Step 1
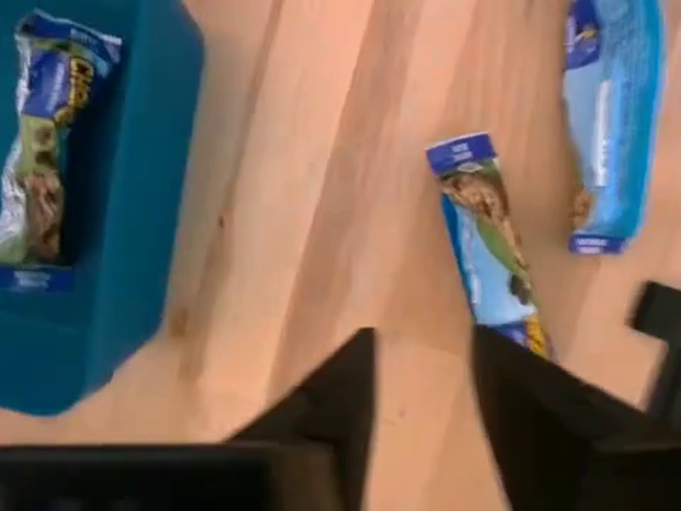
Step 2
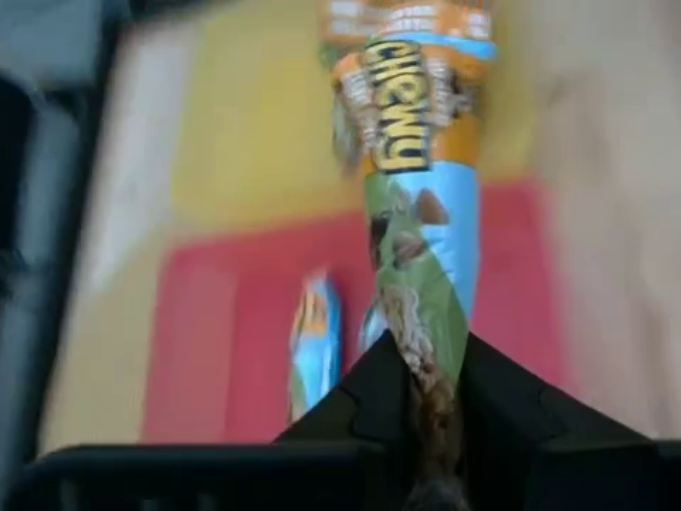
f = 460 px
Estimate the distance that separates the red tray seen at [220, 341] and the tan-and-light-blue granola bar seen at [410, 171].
30.1 cm

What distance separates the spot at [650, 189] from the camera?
25.3 cm

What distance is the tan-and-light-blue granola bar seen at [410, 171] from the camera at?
9.6 cm

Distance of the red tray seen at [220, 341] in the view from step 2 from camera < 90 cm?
yes

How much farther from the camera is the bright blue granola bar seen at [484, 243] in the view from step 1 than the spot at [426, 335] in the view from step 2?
10.6 cm

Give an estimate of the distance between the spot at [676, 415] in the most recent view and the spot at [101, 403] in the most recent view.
42.9 cm

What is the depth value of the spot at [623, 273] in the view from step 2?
24.8 cm

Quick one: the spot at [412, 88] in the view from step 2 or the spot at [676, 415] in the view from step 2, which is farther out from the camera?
the spot at [676, 415] in the view from step 2

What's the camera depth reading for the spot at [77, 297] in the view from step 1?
24.9 cm

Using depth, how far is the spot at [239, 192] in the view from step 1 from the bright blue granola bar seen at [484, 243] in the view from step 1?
12.2 cm

